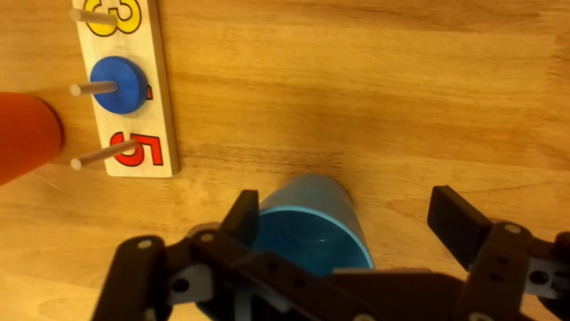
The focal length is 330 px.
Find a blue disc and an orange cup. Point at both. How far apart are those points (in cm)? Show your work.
Blue disc: at (116, 69), depth ≈ 21.2 cm
Orange cup: at (30, 128), depth ≈ 23.1 cm
Gap in the image plane ≈ 7.9 cm
Depth gap = 23.1 - 21.2 = 1.9 cm
Straight-line distance = √(gap in the image plane² + depth gap²) = √(7.9² + 1.9²) = 8.1 cm
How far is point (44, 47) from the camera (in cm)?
24.2
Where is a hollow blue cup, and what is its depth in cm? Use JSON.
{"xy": [309, 231], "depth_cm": 23.4}
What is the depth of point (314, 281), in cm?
8.3
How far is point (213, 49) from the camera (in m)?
0.220
